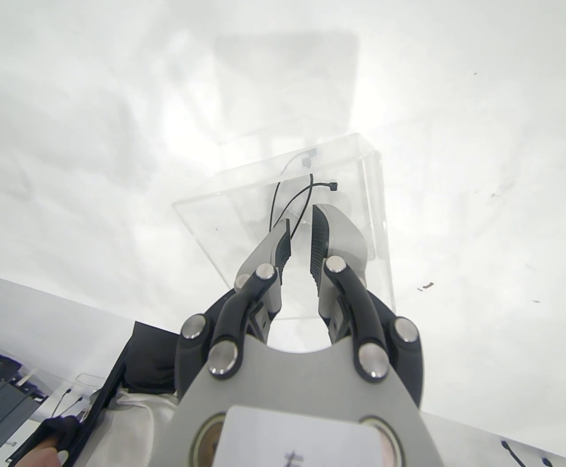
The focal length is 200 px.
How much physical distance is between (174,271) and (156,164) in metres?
0.108

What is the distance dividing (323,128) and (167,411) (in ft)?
3.149

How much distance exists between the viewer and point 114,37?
0.325 feet

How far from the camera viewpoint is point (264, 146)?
116 millimetres

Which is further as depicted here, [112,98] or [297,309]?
[297,309]

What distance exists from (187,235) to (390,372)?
0.536 feet

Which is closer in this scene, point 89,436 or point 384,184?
point 384,184

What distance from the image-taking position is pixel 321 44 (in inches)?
3.55

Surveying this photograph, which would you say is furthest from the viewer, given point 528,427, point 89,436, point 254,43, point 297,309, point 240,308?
point 89,436

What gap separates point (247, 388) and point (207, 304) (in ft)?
0.604

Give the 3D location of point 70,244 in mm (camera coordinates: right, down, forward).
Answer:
(-221, 25, 189)

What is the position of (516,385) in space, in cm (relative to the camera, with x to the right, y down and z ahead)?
(23.2, 17.9, 20.8)

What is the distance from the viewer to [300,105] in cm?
10.3

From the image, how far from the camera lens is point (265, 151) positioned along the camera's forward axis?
11.8cm

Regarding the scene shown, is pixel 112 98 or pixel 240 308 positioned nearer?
pixel 240 308

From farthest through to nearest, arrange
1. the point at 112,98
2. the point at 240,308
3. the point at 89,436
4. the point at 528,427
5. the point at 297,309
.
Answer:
the point at 89,436, the point at 528,427, the point at 297,309, the point at 112,98, the point at 240,308

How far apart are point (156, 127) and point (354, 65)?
0.118 meters

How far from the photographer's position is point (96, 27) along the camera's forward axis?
98mm

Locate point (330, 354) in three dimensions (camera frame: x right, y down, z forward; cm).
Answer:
(1.0, 4.2, 6.1)

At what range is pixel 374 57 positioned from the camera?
0.090 meters

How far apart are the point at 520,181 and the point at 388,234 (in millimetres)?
73

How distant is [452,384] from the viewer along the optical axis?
0.736 feet

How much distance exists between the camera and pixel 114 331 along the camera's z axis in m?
1.773
